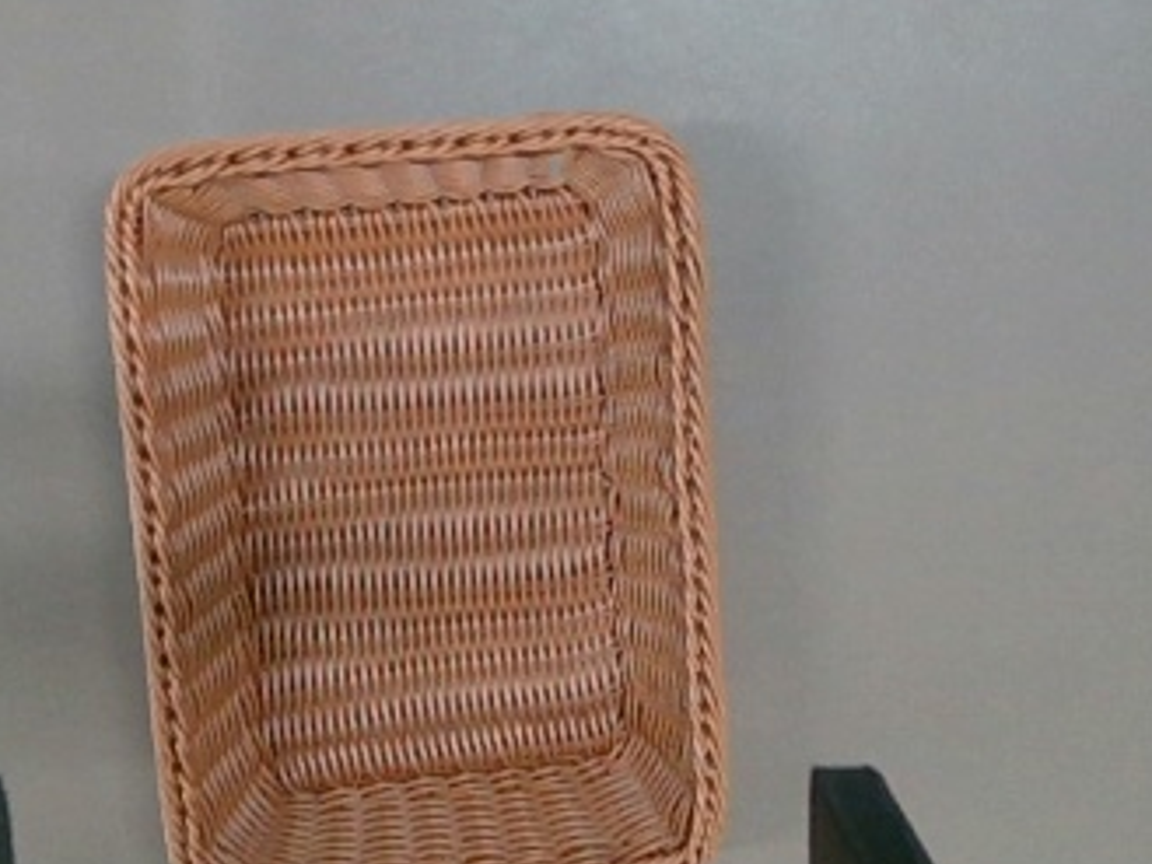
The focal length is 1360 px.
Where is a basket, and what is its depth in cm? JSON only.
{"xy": [411, 348], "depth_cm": 61.4}
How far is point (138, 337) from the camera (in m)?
0.560
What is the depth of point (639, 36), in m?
0.606
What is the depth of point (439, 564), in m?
0.627
